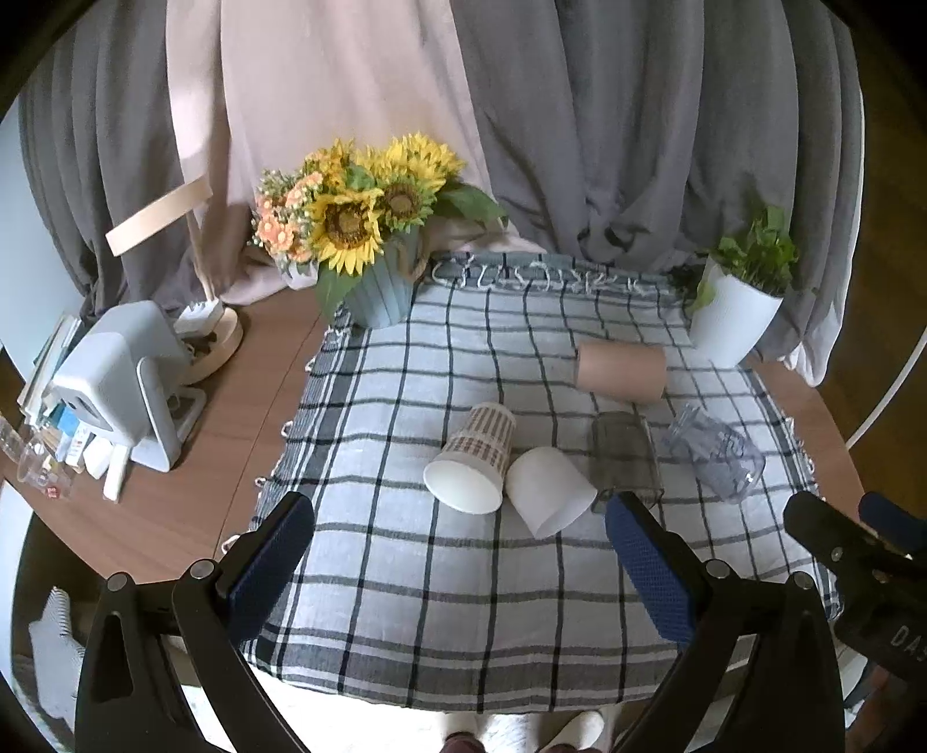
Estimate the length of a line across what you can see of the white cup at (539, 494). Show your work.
Real size: about 6.3 cm
Edge pixels: (517, 511), (575, 467)
Size in pixels = sqrt((575 - 517)^2 + (511 - 467)^2) = 73 px
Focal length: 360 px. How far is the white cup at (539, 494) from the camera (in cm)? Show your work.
Depth = focal length * real size / size in pixels = 360 * 6.3 / 73 = 31.1 cm
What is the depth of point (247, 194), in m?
0.509
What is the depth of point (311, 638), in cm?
24.1
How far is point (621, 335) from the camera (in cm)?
51.2
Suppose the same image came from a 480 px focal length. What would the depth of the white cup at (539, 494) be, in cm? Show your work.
Depth = focal length * real size / size in pixels = 480 * 6.3 / 73 = 41.4 cm
